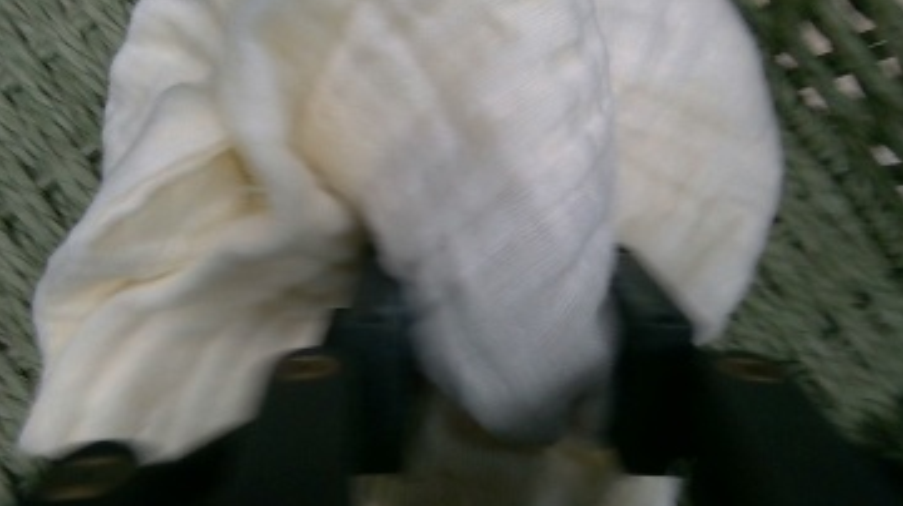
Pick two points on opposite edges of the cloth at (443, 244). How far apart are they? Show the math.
Real size ~ 11.8 cm
Opposite edges: (63, 244), (761, 244)
Size in pixels = 761 - 63 = 698 px
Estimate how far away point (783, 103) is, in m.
0.113
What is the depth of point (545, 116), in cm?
8.0
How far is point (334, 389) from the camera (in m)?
0.068
